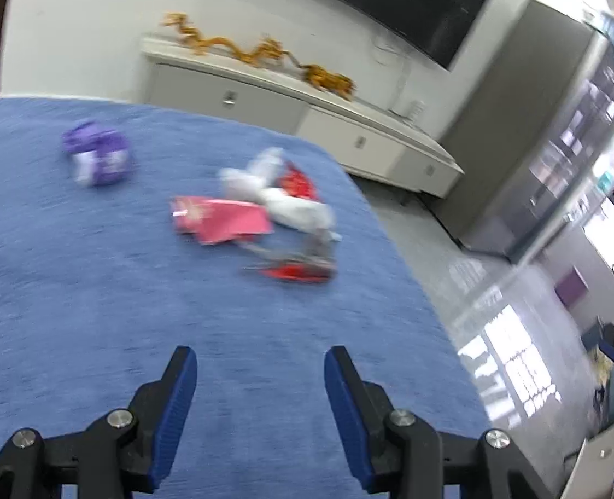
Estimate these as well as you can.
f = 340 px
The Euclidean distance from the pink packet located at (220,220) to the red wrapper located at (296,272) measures 3 inches.
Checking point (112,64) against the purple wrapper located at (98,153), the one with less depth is the purple wrapper located at (98,153).
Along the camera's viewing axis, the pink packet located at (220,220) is 11 inches out.
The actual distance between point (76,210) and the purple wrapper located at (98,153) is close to 2 inches.
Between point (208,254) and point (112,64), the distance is 49 inches.
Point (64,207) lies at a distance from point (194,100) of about 37 inches.
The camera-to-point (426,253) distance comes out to 66 inches.
